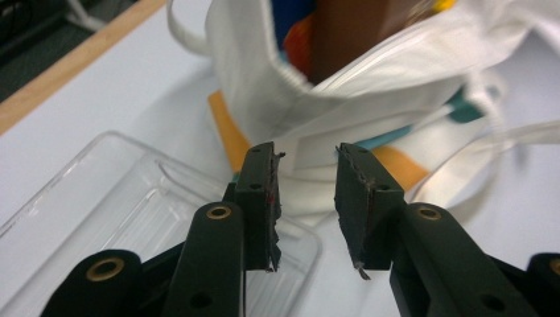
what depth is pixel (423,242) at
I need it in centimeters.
6.1
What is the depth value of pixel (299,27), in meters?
0.197
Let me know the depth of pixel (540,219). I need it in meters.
0.214
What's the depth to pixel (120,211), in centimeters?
23.8
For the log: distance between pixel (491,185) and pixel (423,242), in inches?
8.7
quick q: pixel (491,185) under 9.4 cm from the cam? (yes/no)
no
